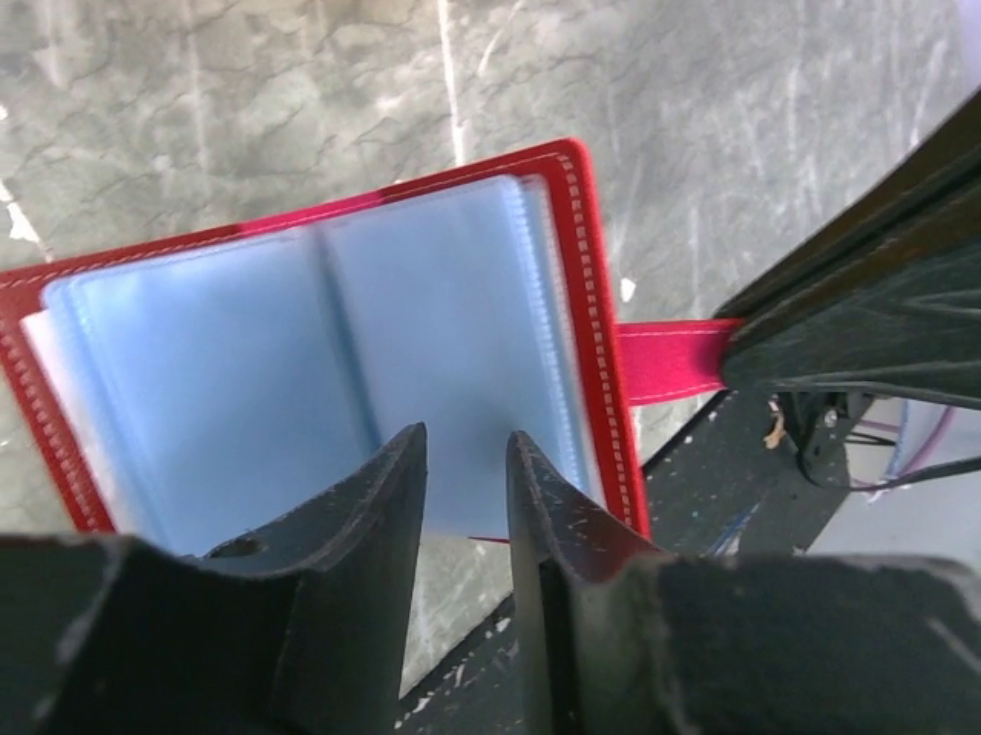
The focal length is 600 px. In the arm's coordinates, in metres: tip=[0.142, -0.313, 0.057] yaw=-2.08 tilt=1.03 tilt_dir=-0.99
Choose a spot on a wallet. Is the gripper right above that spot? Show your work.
Wallet: at (209, 375)
Where the gripper would land: (464, 442)
Error right in the picture ≈ -0.052 m
Error up in the picture ≈ 0.017 m
Picture right, in the arm's axes = (cos(yaw), sin(yaw)) = (cos(-2.08), sin(-2.08)) = (-0.487, -0.873)
Picture up, in the arm's axes = (-sin(yaw), cos(yaw)) = (0.873, -0.487)
Move = error right × picture right + error up × picture up = -0.052 × (-0.487, -0.873) + 0.017 × (0.873, -0.487) = (0.040, 0.037) m
Goal = tip + move = (0.142, -0.313) + (0.040, 0.037) = (0.182, -0.276) m
Length of the move = √(0.040² + 0.037²) = 0.054 m
Lined up (within 0.02 m)? 0.054 ≥ 0.02, so no
